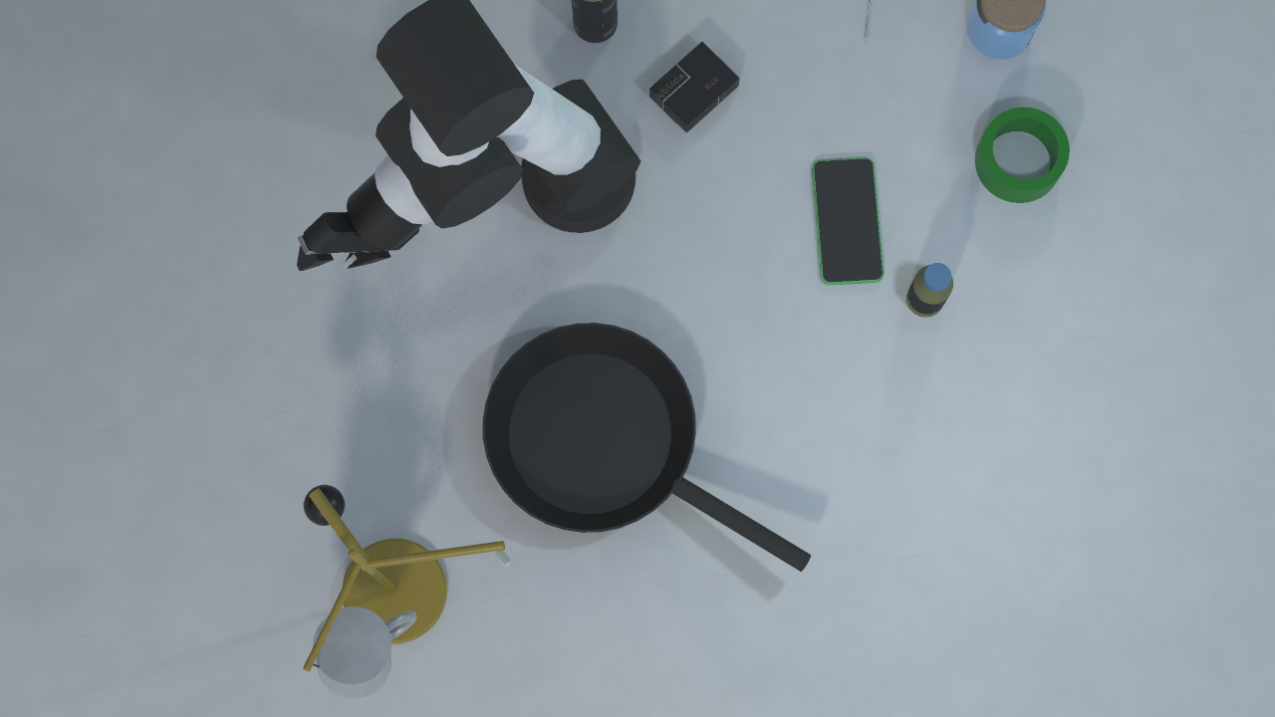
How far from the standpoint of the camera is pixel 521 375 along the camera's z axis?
89.69 inches

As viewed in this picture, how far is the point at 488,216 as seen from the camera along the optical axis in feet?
7.674

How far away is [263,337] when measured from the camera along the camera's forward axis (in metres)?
2.307

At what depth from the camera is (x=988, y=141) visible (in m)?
2.308

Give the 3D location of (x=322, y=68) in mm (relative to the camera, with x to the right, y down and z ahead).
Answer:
(-376, -346, 2380)

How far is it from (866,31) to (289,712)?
40.90 inches

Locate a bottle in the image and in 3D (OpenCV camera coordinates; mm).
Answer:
(929,290), at (326, -76, 2227)

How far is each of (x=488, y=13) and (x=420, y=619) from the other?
72.9 cm

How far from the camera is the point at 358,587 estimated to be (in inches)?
87.78

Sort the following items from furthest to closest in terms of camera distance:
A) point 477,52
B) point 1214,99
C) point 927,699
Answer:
point 1214,99 → point 927,699 → point 477,52

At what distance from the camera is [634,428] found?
2.279 m

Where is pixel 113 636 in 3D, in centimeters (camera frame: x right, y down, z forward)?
(-58.7, 31.1, 223.2)

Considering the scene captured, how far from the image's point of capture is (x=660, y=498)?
87.59 inches

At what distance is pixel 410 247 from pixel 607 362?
26.9 centimetres

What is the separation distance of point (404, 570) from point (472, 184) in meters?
0.529

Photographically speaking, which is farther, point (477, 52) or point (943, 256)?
point (943, 256)

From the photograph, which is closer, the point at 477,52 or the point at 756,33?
the point at 477,52

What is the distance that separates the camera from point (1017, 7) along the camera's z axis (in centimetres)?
229.4

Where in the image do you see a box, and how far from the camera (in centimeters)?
[694, 87], 234.4 centimeters
